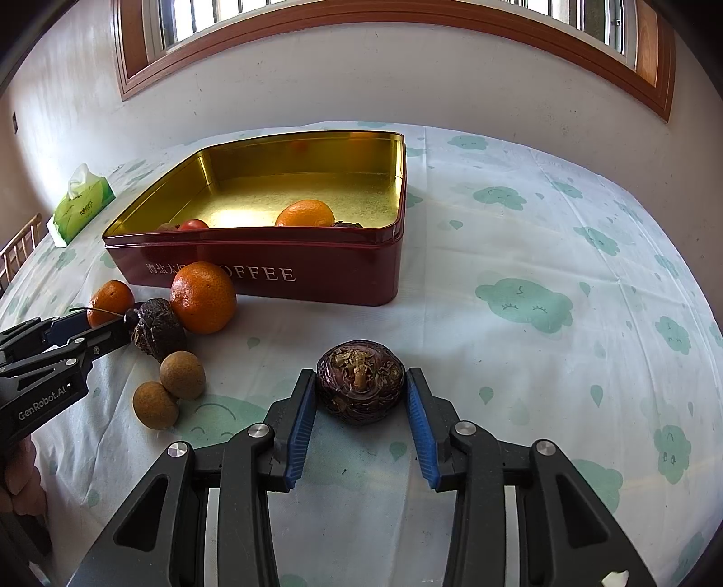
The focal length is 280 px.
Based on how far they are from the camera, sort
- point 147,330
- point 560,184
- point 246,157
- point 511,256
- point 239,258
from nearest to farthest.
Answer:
point 147,330 < point 239,258 < point 511,256 < point 246,157 < point 560,184

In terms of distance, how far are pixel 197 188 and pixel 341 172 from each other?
17.2 centimetres

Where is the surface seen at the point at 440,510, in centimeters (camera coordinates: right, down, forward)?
(3.3, 8.4, 8.9)

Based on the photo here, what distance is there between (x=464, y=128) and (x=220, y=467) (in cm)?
63.5

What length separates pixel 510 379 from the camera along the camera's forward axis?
12.5 cm

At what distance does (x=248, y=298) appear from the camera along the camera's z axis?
16.5 cm

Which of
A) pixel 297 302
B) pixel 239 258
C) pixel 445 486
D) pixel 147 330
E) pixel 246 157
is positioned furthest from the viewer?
pixel 246 157

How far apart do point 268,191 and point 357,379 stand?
228 mm

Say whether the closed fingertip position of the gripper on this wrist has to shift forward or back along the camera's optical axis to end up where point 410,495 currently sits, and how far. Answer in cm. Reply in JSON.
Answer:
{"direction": "back", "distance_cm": 3.5}

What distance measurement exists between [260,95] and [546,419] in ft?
2.433

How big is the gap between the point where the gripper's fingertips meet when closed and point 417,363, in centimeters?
2.9

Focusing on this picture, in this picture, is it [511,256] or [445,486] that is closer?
[445,486]

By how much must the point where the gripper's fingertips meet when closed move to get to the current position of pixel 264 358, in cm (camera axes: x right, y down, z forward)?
(-5.1, -0.9, 0.9)

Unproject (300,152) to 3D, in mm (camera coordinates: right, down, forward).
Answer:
(-63, -163, 258)

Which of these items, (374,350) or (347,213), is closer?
(374,350)

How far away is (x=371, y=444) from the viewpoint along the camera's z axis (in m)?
0.110

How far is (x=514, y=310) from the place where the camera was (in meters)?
0.153

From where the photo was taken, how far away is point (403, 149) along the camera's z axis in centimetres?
19.5

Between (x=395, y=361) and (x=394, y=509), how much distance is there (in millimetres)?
64

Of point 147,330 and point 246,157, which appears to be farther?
point 246,157

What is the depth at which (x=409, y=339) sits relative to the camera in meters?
0.144

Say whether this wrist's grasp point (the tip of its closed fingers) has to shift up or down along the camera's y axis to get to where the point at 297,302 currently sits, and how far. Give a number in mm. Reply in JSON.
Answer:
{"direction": "up", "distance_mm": 39}

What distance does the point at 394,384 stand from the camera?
0.109m

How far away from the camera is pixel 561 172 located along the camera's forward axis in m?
0.315

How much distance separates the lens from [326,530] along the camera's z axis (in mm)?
85

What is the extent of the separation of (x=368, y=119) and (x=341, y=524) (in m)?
0.641

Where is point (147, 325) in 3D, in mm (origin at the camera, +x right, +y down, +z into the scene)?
(-110, 10, 113)
